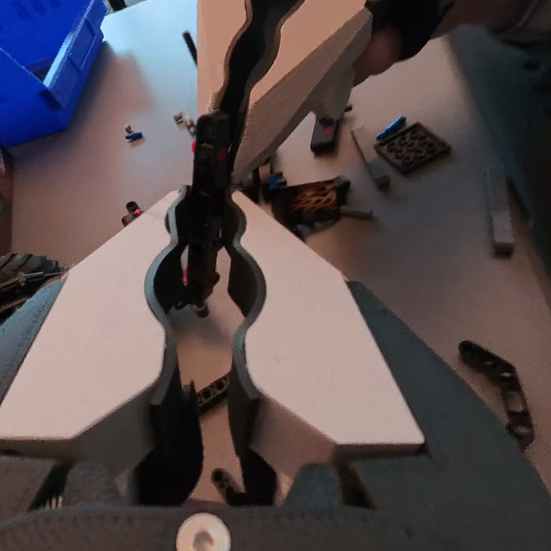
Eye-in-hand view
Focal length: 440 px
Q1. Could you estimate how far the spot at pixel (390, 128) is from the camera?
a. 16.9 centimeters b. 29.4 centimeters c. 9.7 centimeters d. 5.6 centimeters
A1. b. 29.4 centimeters

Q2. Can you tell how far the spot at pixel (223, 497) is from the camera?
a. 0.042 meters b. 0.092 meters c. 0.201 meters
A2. c. 0.201 meters

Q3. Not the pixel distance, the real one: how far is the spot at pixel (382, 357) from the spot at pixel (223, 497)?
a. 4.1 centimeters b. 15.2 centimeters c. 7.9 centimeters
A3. b. 15.2 centimeters

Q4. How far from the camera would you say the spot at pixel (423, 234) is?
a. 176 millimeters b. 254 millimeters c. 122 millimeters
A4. b. 254 millimeters

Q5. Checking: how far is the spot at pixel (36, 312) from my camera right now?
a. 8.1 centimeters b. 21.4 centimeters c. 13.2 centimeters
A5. a. 8.1 centimeters

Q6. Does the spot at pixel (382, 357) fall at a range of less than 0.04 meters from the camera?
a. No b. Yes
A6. a. No

